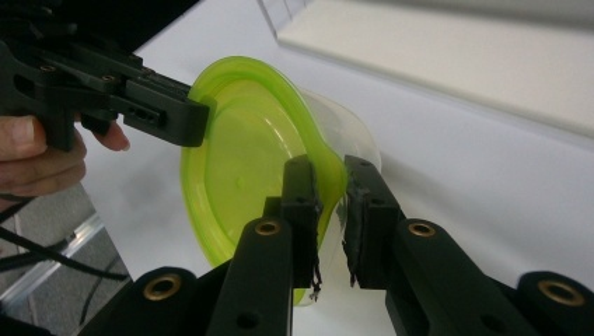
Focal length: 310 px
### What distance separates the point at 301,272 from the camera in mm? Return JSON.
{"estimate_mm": 80}

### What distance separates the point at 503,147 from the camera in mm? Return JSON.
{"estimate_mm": 199}

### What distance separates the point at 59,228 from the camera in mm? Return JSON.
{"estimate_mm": 1325}

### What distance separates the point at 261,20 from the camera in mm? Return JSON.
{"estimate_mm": 394}

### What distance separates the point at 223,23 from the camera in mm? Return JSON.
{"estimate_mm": 425}

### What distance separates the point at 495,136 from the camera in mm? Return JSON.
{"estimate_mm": 205}

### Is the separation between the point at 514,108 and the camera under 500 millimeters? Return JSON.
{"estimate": true}

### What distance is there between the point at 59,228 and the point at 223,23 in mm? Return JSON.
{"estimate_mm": 1383}

